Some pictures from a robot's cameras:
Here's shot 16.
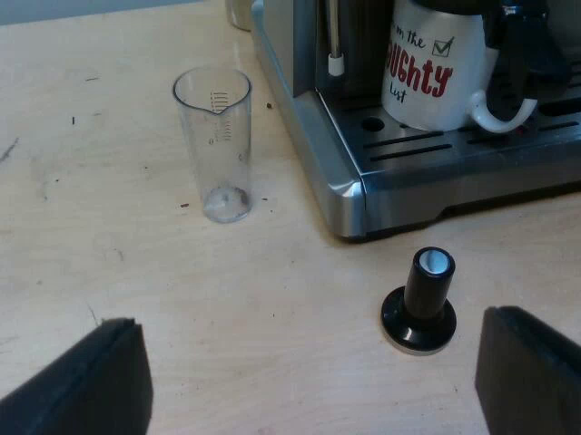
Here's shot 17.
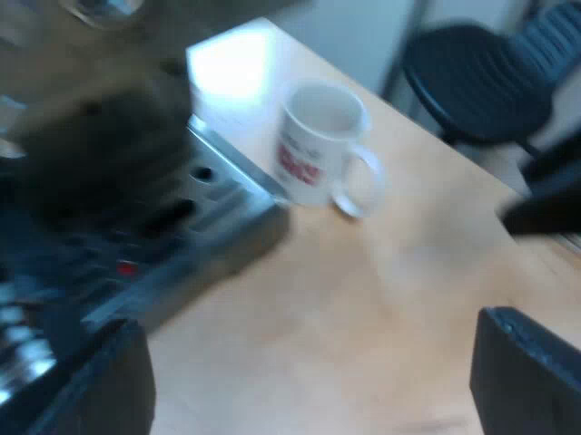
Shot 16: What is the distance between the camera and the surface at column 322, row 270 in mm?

The surface at column 322, row 270 lies at roughly 407 millimeters from the camera.

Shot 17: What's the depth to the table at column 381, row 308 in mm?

The picture puts the table at column 381, row 308 at a depth of 499 millimeters.

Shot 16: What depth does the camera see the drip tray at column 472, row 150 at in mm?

Measured from the camera, the drip tray at column 472, row 150 is 414 millimeters away.

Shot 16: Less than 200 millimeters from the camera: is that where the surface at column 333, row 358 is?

No

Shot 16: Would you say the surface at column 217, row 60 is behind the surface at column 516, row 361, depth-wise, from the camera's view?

Yes

